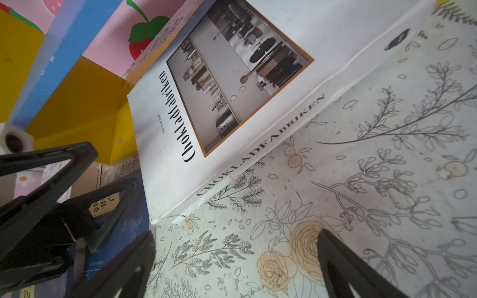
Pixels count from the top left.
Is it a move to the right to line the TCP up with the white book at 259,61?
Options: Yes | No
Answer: Yes
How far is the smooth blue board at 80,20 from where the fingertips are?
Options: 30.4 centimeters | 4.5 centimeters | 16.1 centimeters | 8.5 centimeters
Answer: 16.1 centimeters
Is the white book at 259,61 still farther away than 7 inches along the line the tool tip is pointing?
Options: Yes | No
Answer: No
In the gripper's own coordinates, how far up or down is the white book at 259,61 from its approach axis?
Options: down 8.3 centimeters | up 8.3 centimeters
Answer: up 8.3 centimeters
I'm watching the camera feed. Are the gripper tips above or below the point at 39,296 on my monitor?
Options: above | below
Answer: above
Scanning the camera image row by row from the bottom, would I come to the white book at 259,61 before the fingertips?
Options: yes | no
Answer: no
